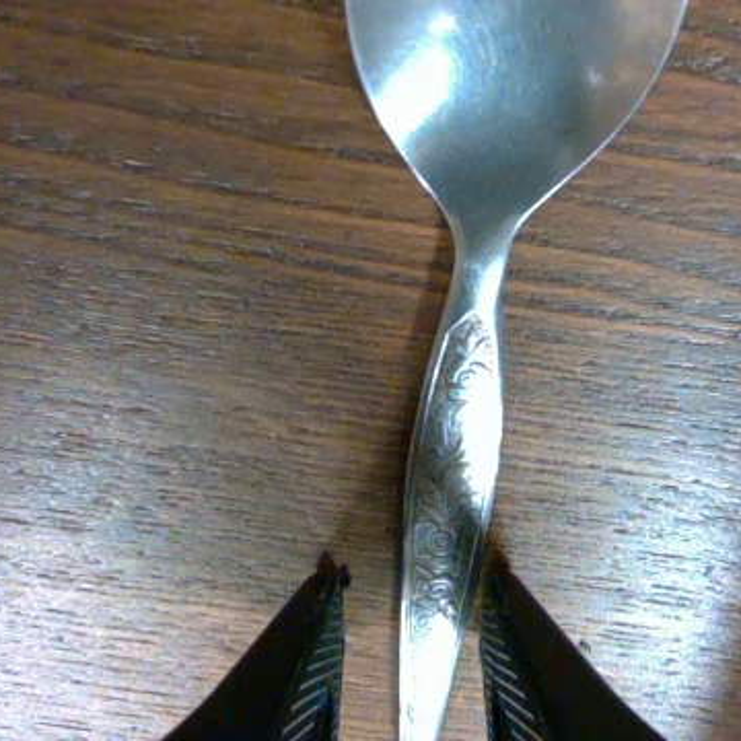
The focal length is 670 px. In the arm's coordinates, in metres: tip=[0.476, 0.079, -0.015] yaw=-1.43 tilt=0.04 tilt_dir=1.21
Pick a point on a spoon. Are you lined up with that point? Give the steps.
Spoon: at (505, 81)
Spot straight below the gripper: (411, 608)
Offset right in the image ≈ 0.009 m
Offset up in the image ≈ 0.069 m
Image right, in the arm's axes = (cos(yaw), sin(yaw)) = (cos(-1.43), sin(-1.43)) = (0.140, -0.990)
Image up, in the arm's axes = (-sin(yaw), cos(yaw)) = (0.990, 0.140)
Move = offset right × image right + offset up × image up = 0.009 × (0.140, -0.990) + 0.069 × (0.990, 0.140) = (0.070, 0.001) m
New position = tip + move = (0.476, 0.079) + (0.070, 0.001) = (0.546, 0.080) m
Distance to move = √(0.070² + 0.001²) = 0.070 m
Lined up (within 0.02 m)? 0.070 ≥ 0.02, so no
